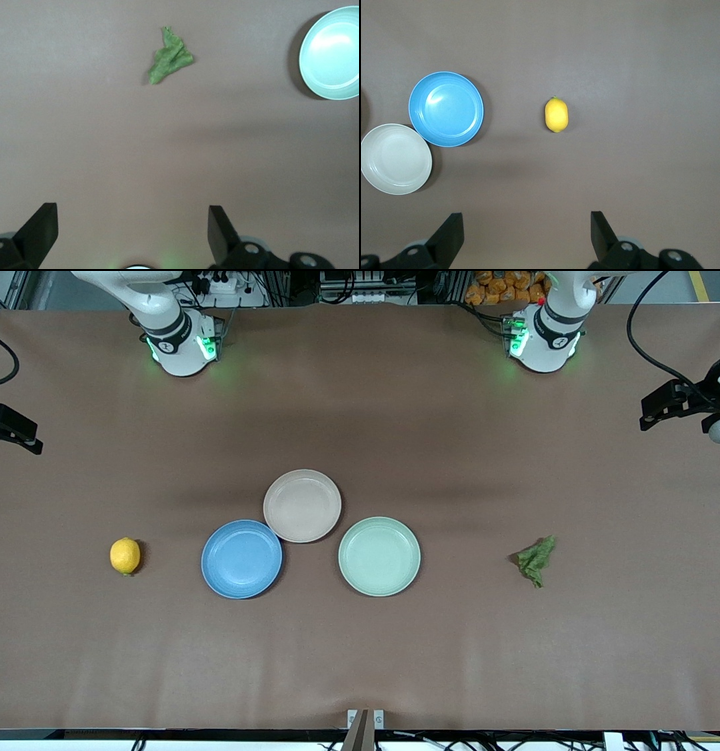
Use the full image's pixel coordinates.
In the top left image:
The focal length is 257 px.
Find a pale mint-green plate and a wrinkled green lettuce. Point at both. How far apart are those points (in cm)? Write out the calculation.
Pale mint-green plate: at (332, 52), depth: about 57.3 cm
Wrinkled green lettuce: at (170, 65), depth: about 57.2 cm
Gap in the image plane: about 36.6 cm
Depth gap = 57.3 - 57.2 = 0.1 cm
Distance = sqrt(gap in the image plane^2 + depth gap^2) = sqrt(36.6^2 + 0.1^2) = 36.6 cm
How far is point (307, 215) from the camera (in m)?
0.670
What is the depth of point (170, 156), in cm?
63.7
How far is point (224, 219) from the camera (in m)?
0.131
